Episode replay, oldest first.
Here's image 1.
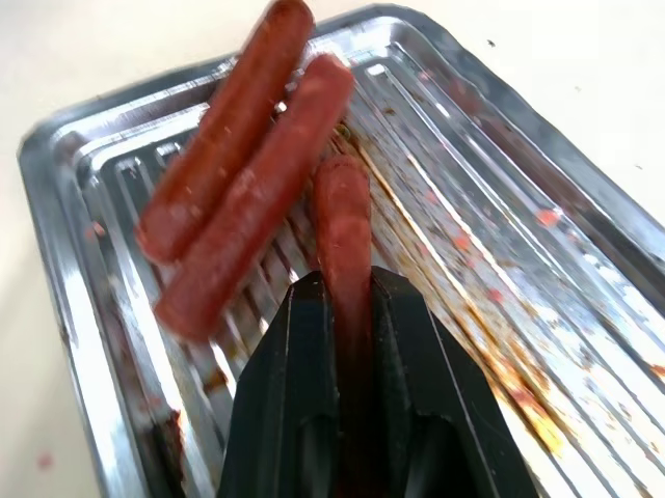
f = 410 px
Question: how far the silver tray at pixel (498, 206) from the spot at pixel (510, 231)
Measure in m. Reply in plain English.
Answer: The actual distance between the silver tray at pixel (498, 206) and the spot at pixel (510, 231) is close to 0.008m.

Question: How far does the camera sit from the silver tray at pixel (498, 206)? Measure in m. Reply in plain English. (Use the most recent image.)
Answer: The z-distance from the camera to the silver tray at pixel (498, 206) is 0.118m.

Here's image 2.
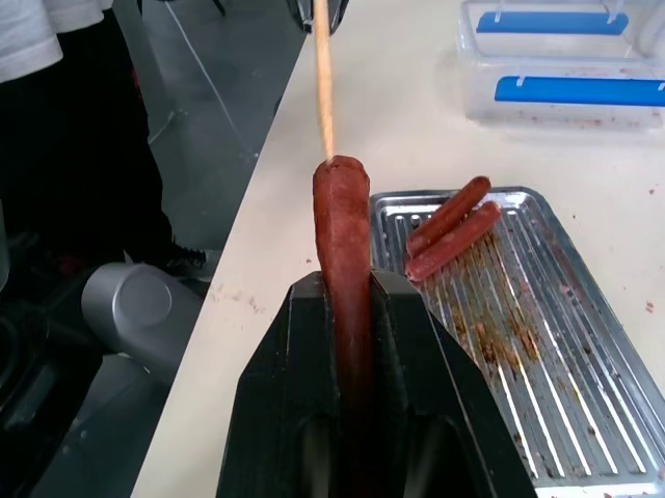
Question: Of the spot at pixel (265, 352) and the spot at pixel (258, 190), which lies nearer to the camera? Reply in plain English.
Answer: Out of the spot at pixel (265, 352) and the spot at pixel (258, 190), closest to the camera is the spot at pixel (265, 352).

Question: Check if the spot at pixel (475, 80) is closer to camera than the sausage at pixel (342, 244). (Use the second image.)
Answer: No

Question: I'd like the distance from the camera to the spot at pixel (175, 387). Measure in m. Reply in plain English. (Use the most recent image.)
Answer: Along the camera's viewing axis, the spot at pixel (175, 387) is 0.230m out.

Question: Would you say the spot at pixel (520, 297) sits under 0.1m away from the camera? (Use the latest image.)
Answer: No

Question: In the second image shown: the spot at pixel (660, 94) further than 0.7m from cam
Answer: No

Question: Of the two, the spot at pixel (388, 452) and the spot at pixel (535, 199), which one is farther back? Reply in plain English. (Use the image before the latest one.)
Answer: Of the spot at pixel (388, 452) and the spot at pixel (535, 199), the more remote from the camera is the spot at pixel (535, 199).

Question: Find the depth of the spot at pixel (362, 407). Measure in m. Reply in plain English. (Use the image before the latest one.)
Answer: Measured from the camera, the spot at pixel (362, 407) is 0.075m away.

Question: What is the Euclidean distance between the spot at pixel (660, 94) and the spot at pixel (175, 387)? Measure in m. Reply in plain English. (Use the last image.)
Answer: From the spot at pixel (660, 94) to the spot at pixel (175, 387) it is 0.435m.

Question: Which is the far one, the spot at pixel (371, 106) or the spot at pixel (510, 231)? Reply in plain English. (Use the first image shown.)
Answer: Comparing the spot at pixel (371, 106) with the spot at pixel (510, 231), the object at greater depth is the spot at pixel (371, 106).

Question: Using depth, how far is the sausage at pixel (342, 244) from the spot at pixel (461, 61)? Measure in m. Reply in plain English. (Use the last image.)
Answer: The real-world distance between the sausage at pixel (342, 244) and the spot at pixel (461, 61) is approximately 0.357m.

